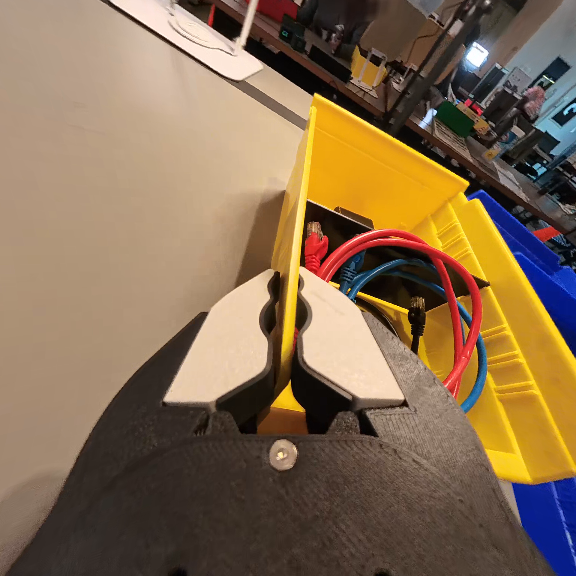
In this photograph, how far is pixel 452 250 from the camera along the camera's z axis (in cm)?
27.8

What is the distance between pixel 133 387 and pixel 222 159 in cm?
29.2

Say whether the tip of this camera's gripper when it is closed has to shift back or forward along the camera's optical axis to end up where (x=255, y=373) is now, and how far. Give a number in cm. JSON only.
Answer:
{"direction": "back", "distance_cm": 7.3}

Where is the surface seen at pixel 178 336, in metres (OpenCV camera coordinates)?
(-0.038, 0.017, 0.084)

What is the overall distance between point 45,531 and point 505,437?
0.251 metres

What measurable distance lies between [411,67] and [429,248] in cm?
210.0

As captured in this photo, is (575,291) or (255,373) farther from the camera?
(575,291)

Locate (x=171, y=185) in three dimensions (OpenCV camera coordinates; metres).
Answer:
(-0.115, -0.101, 0.238)

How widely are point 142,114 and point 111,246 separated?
19.3cm

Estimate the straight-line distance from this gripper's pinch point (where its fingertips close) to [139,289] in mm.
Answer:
111

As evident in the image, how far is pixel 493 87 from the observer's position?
2.693m

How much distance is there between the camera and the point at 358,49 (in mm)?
1531

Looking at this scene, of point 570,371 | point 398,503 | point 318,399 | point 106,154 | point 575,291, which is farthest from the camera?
point 575,291

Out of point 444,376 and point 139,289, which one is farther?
point 444,376

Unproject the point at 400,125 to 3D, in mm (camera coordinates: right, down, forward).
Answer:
(272, -395, 587)

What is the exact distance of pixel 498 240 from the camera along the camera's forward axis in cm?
23.8

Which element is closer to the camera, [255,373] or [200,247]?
[255,373]

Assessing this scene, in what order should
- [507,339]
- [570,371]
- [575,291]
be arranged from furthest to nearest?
[575,291]
[507,339]
[570,371]

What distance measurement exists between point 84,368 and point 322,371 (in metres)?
0.147

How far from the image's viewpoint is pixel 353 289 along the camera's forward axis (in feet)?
0.658

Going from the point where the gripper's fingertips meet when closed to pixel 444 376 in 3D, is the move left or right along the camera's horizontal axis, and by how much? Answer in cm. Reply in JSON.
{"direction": "right", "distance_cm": 14.8}

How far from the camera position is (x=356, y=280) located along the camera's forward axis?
20.8 cm

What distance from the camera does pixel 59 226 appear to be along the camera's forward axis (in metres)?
0.175

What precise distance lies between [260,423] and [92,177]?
239 millimetres

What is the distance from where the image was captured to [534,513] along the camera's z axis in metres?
0.338

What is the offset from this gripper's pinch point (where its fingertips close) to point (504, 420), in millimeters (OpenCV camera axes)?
(164, 108, 37)

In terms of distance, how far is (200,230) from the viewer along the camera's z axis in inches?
8.90
